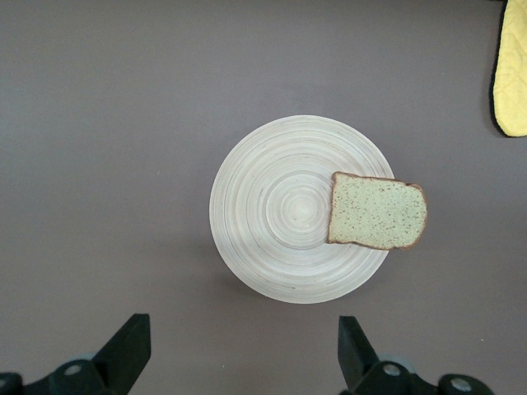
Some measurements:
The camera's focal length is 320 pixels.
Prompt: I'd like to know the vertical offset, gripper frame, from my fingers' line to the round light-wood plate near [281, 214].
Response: Up: 8 millimetres

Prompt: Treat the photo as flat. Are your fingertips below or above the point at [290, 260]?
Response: Below

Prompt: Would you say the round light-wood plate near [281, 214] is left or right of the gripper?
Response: Right

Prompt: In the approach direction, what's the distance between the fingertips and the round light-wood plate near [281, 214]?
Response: About 369 millimetres

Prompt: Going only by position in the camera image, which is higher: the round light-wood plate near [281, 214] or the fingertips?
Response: The round light-wood plate near [281, 214]

